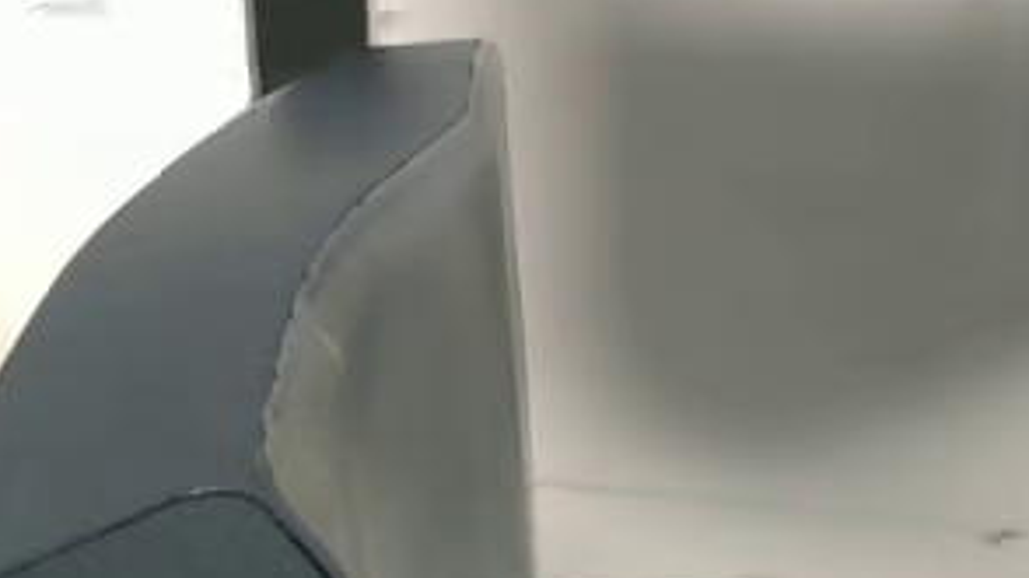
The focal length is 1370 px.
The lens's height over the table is 19.1 cm.
